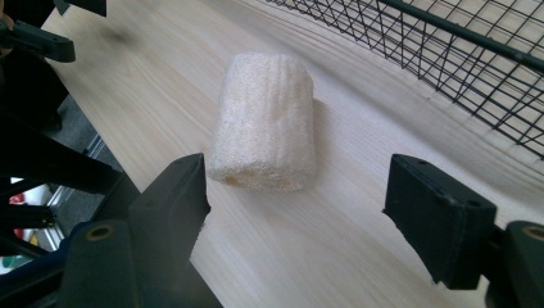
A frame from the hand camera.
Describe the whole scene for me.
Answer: You are looking down at a light wood-grain tabletop with a cream-coloured, fibrous cylinder lying on it. Your black gripper fingers are open on either side in the foreground, and a dark wire mesh basket sits at the upper right. Past the table's edge on the left there are dark shapes and a few small colourful items lower down.
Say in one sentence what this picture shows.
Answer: A pale, roughly cylindrical object like a loofah lies on a light wooden surface between two black gripper fingers, near a dark wire mesh basket.
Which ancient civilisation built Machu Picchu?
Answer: The Inca built Machu Picchu.
Say the depth of the roll @ column 266, row 126. Report lengths in m. Just the number.
Answer: 0.153
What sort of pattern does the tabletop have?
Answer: It has a pale wood grain with fine streaks.
